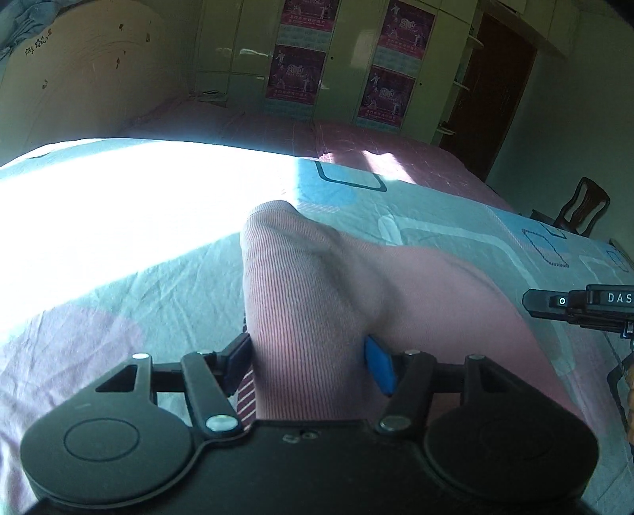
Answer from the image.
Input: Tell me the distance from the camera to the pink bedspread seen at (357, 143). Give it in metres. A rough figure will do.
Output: 1.40 m
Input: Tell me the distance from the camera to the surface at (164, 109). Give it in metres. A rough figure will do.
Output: 1.31 m
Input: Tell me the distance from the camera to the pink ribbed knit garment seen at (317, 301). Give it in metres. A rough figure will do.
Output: 0.16 m
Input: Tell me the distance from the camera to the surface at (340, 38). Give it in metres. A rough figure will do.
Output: 1.74 m
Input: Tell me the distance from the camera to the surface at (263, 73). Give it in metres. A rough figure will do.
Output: 1.91 m
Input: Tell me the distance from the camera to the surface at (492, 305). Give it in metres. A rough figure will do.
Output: 0.21 m
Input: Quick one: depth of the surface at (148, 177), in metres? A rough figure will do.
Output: 0.33 m
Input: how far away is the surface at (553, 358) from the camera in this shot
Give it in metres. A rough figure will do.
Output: 0.24 m
